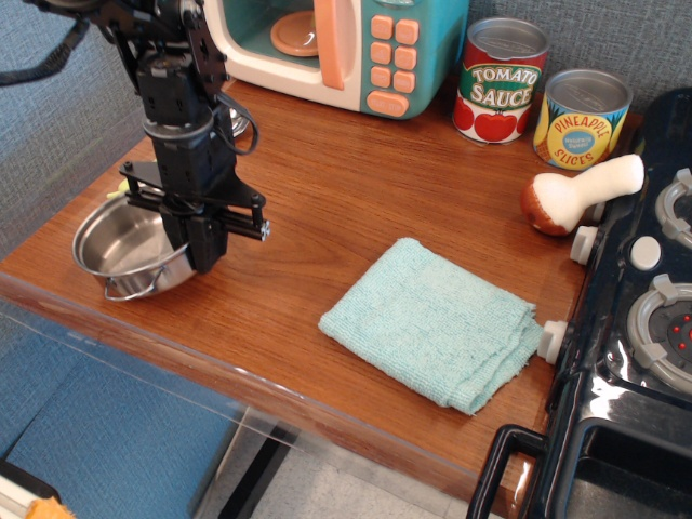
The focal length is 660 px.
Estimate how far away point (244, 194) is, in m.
0.402
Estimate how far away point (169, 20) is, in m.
0.319
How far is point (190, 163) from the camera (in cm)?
38.5
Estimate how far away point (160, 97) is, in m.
0.362
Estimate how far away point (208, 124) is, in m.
0.378
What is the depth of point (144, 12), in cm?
30.5
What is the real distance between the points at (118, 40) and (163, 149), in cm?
6.6
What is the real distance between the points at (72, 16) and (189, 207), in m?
0.141
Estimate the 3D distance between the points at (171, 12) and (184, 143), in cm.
7.8
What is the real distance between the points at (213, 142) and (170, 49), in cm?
5.8
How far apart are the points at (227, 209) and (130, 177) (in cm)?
6.8
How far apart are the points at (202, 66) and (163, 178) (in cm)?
8.1
